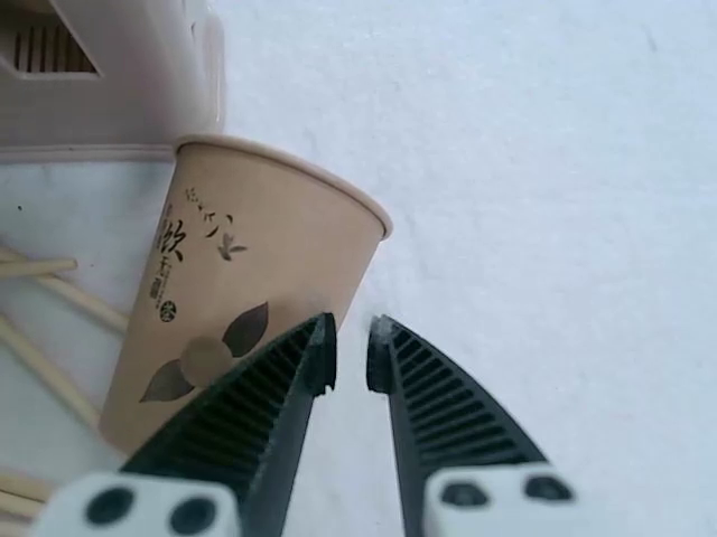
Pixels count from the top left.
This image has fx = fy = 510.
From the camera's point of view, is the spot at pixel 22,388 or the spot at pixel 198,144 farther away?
The spot at pixel 22,388.

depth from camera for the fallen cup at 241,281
13.4 cm.

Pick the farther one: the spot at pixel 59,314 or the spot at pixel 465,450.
The spot at pixel 59,314.

